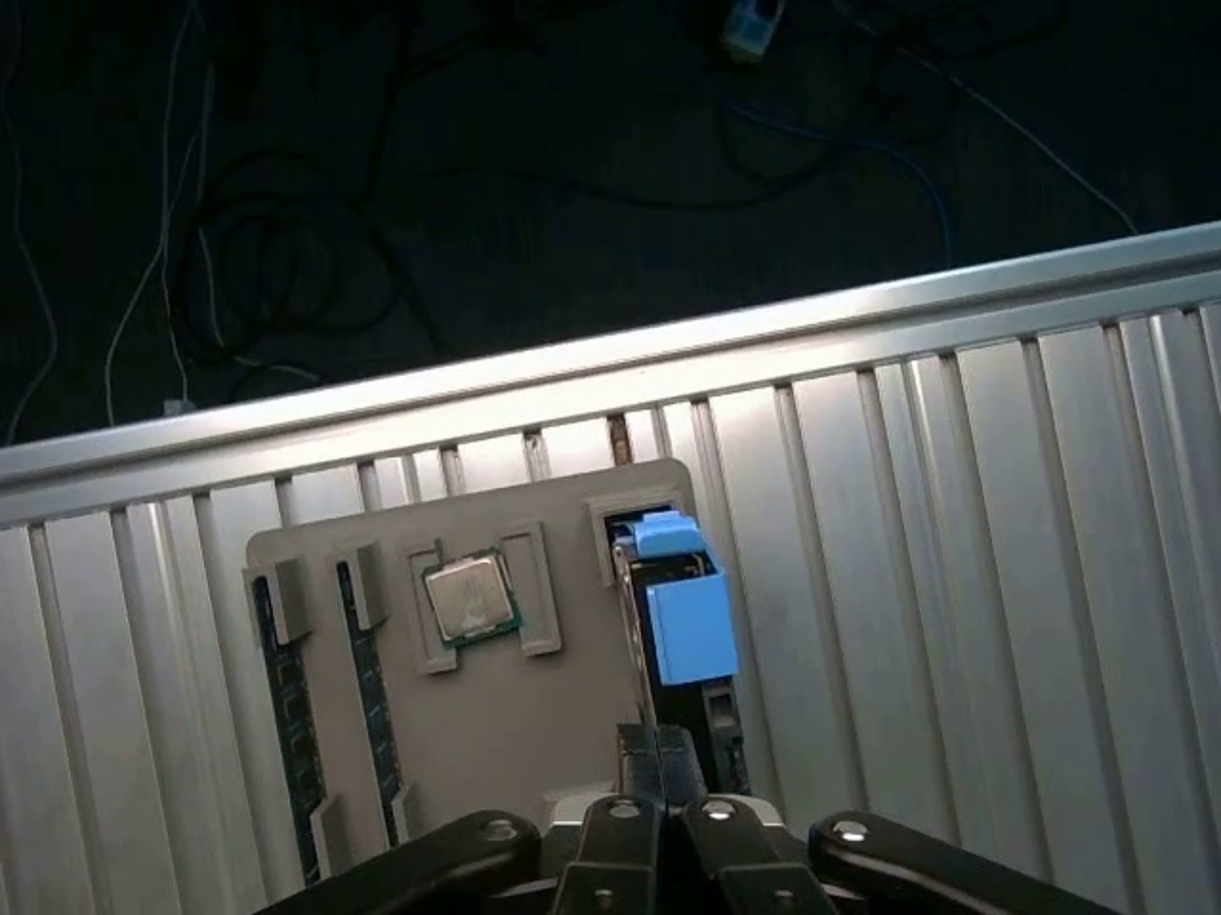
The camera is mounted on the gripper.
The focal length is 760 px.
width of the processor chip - 35 mm
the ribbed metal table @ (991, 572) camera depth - 353 mm
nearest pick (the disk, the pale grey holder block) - The disk
